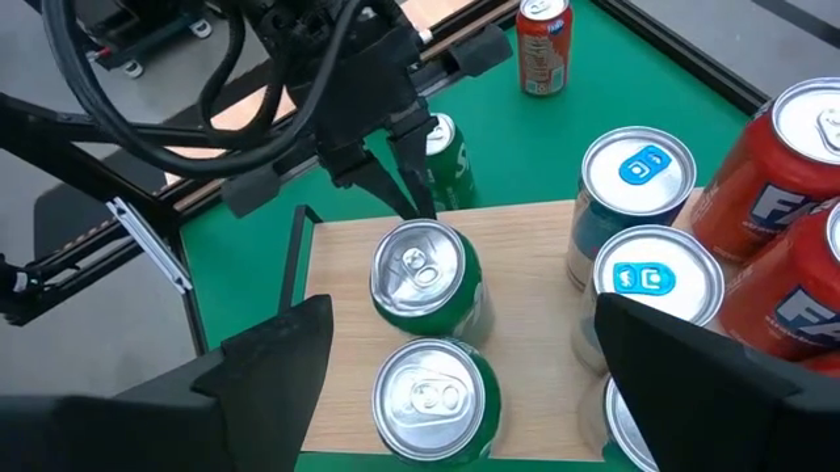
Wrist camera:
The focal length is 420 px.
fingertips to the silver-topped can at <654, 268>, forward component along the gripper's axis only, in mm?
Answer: Around 76 mm forward.
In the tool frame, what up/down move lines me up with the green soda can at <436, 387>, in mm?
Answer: Shift 81 mm down.
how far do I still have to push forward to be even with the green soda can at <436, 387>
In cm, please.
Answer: 6.7 cm from the fingertips.
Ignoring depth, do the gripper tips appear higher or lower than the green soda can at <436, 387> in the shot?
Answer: In the shot, the gripper tips appear higher than the green soda can at <436, 387>.
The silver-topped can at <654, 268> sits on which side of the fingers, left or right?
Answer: right
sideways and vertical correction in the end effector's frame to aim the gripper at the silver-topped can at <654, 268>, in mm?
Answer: You'd move 94 mm right and 23 mm down.
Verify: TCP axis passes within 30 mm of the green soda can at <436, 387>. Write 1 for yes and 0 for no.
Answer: 0
